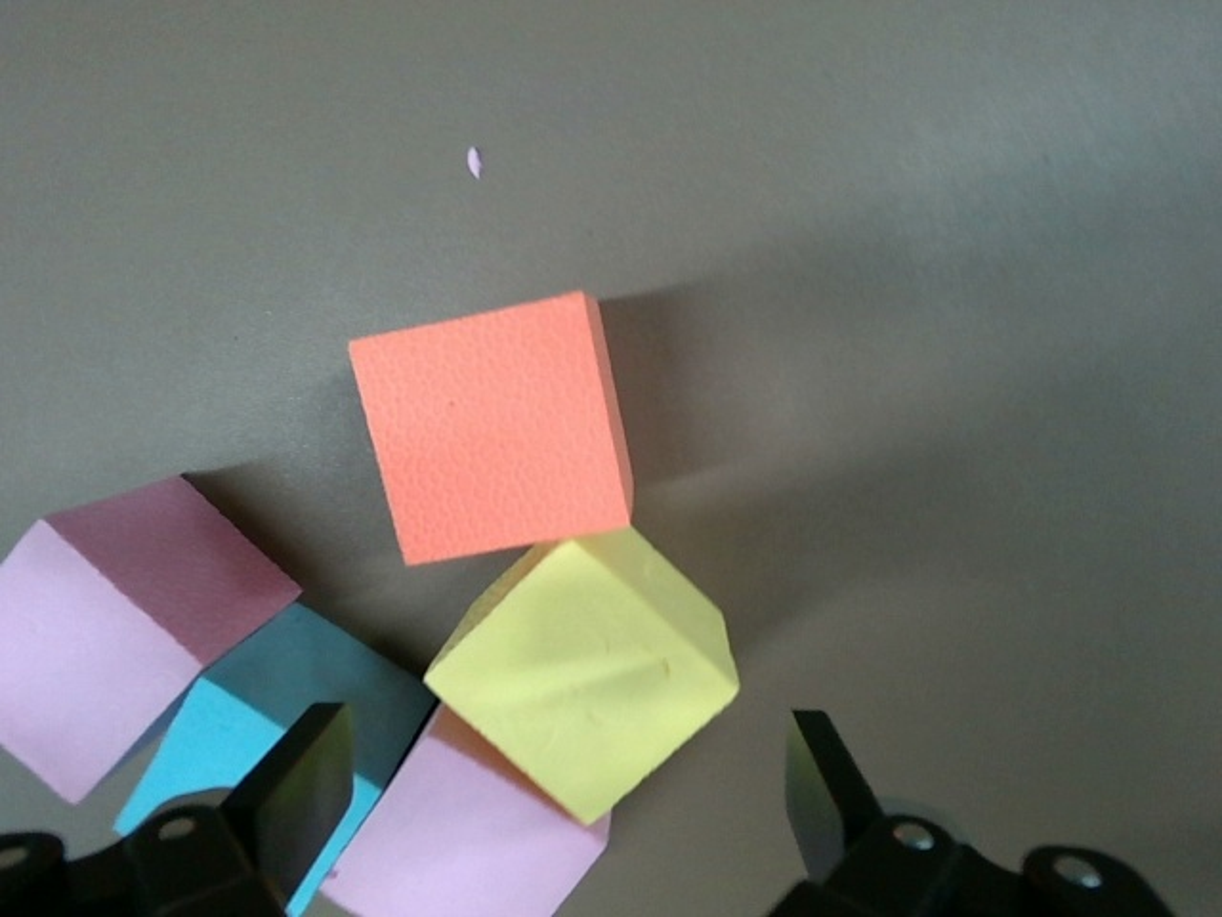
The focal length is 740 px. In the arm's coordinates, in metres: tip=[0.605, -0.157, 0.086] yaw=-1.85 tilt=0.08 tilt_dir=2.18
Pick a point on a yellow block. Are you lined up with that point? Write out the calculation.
Yellow block: at (587, 663)
Where the gripper would land: (584, 681)
Gap right in the image ~ 0.001 m
Gap up in the image ~ 0.004 m
Image right, in the arm's axes = (cos(yaw), sin(yaw)) = (cos(-1.85), sin(-1.85)) = (-0.276, -0.961)
Image up, in the arm's axes = (-sin(yaw), cos(yaw)) = (0.961, -0.276)
Move = gap right * image right + gap up * image up = 0.001 * (-0.276, -0.961) + 0.004 * (0.961, -0.276) = (0.004, -0.002) m
Target = tip + move = (0.605, -0.157) + (0.004, -0.002) = (0.609, -0.159) m
Distance to move = sqrt(0.004**2 + (-0.002)**2) = 0.004 m
Lined up (within 0.02 m)? 0.004 < 0.02, so yes
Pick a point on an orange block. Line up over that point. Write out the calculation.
Orange block: at (489, 409)
Where the gripper would land: (584, 681)
Gap right in the image ~ -0.020 m
Gap up in the image ~ 0.073 m
Image right, in the arm's axes = (cos(yaw), sin(yaw)) = (cos(-1.85), sin(-1.85)) = (-0.276, -0.961)
Image up, in the arm's axes = (-sin(yaw), cos(yaw)) = (0.961, -0.276)
Move = gap right * image right + gap up * image up = -0.020 * (-0.276, -0.961) + 0.073 * (0.961, -0.276) = (0.076, -0.001) m
Target = tip + move = (0.605, -0.157) + (0.076, -0.001) = (0.681, -0.158) m
Distance to move = sqrt(0.076**2 + (-0.001)**2) = 0.076 m
Already lined up (within 0.02 m)? 0.076 >= 0.02, so no
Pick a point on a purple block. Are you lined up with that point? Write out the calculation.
Purple block: at (128, 591)
Where the gripper would land: (584, 681)
Gap right in the image ~ -0.126 m
Gap up in the image ~ 0.024 m
Image right, in the arm's axes = (cos(yaw), sin(yaw)) = (cos(-1.85), sin(-1.85)) = (-0.276, -0.961)
Image up, in the arm's axes = (-sin(yaw), cos(yaw)) = (0.961, -0.276)
Move = gap right * image right + gap up * image up = -0.126 * (-0.276, -0.961) + 0.024 * (0.961, -0.276) = (0.058, 0.114) m
Target = tip + move = (0.605, -0.157) + (0.058, 0.114) = (0.663, -0.043) m
Distance to move = sqrt(0.058**2 + 0.114**2) = 0.128 m
Lined up (within 0.02 m)? 0.128 >= 0.02, so no
